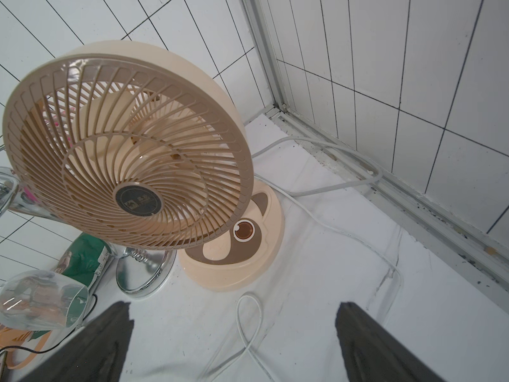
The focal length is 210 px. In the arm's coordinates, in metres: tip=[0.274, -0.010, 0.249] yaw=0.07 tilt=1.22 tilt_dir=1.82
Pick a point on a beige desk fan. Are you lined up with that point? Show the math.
Beige desk fan: at (127, 150)
Spot straight below the gripper: (322, 363)
Offset right in the picture ≈ -0.088 m
Offset up in the picture ≈ 0.115 m
Picture right, in the arm's axes = (cos(yaw), sin(yaw)) = (cos(0.07), sin(0.07)) = (0.998, 0.070)
Picture up, in the arm's axes = (-sin(yaw), cos(yaw)) = (-0.070, 0.998)
Move = offset right × picture right + offset up × picture up = -0.088 × (0.998, 0.070) + 0.115 × (-0.070, 0.998) = (-0.096, 0.109) m
New position = tip + move = (0.274, -0.010) + (-0.096, 0.109) = (0.178, 0.099) m
Distance to move = √((-0.096)² + 0.109²) = 0.145 m
Lined up (within 0.02 m)? 0.145 ≥ 0.02, so no
